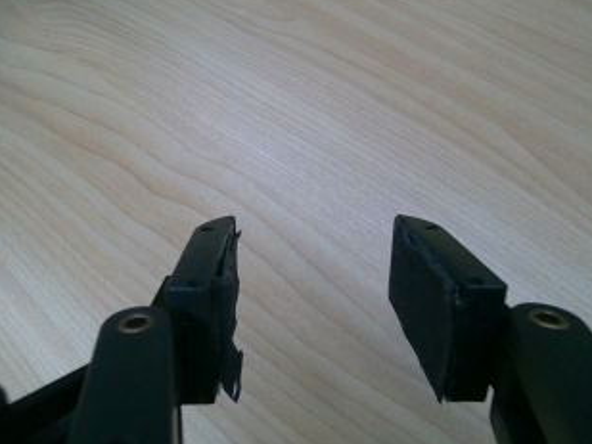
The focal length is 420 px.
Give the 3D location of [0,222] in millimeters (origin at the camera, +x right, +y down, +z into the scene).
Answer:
(-139, 0, 189)

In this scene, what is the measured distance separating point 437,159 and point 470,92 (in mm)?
44

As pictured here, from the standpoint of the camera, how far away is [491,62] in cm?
21.8

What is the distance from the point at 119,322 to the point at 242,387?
103 millimetres

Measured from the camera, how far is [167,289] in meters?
0.07

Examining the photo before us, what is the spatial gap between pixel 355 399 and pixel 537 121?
15.5 cm

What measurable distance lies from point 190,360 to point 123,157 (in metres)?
0.15

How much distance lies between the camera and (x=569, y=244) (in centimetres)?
17.8

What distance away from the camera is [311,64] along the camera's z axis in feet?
0.72

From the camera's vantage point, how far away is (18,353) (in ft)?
0.54

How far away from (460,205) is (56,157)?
0.20m

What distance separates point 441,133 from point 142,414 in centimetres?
18.8

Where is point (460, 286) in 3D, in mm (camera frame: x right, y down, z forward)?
(28, 11, 72)

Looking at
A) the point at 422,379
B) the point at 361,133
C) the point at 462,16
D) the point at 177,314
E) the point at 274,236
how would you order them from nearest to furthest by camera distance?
the point at 177,314
the point at 422,379
the point at 274,236
the point at 361,133
the point at 462,16

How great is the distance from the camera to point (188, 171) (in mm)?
197

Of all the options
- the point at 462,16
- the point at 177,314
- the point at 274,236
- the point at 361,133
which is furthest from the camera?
the point at 462,16

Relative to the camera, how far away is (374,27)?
230 mm

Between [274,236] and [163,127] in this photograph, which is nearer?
[274,236]

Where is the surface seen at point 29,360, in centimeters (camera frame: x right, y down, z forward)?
(-10.9, 5.7, 16.4)

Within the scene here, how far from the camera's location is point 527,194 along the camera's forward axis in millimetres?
188

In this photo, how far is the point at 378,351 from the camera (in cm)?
16.3

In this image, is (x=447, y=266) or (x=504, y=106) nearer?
(x=447, y=266)

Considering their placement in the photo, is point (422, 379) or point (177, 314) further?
point (422, 379)
